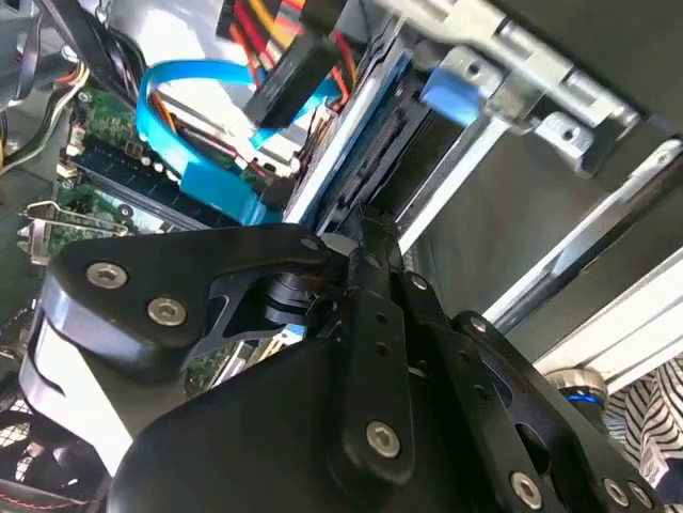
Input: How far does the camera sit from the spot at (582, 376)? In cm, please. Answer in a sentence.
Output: The camera's distance to the spot at (582, 376) comes out to 40.5 cm.
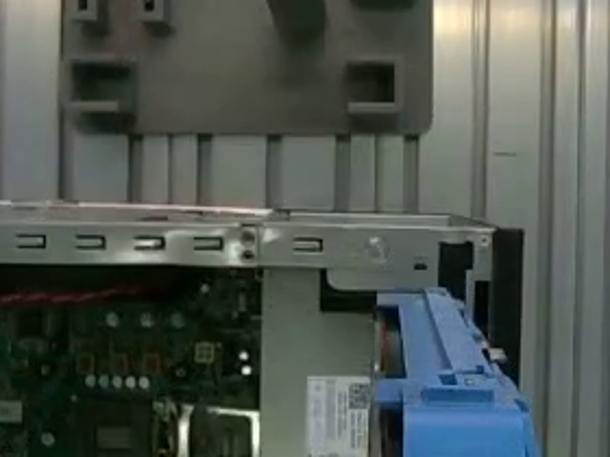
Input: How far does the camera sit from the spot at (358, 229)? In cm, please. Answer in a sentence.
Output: The camera's distance to the spot at (358, 229) comes out to 33.2 cm.
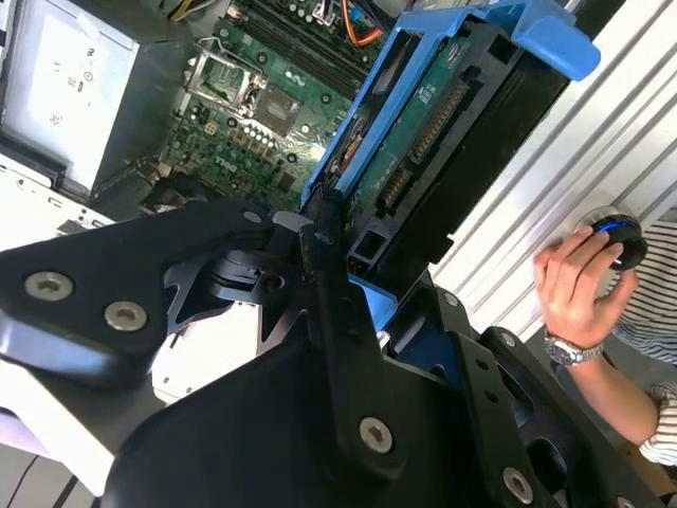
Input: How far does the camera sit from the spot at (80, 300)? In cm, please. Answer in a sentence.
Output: The camera's distance to the spot at (80, 300) comes out to 6.7 cm.
